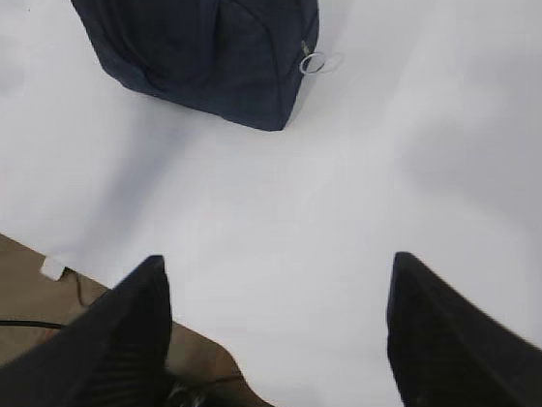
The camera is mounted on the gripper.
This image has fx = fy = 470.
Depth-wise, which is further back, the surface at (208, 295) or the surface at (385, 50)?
surface at (385, 50)

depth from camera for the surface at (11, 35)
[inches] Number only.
24.7

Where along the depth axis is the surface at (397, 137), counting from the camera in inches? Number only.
20.8

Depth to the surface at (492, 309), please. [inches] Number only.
17.7

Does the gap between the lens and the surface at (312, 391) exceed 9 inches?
Yes.

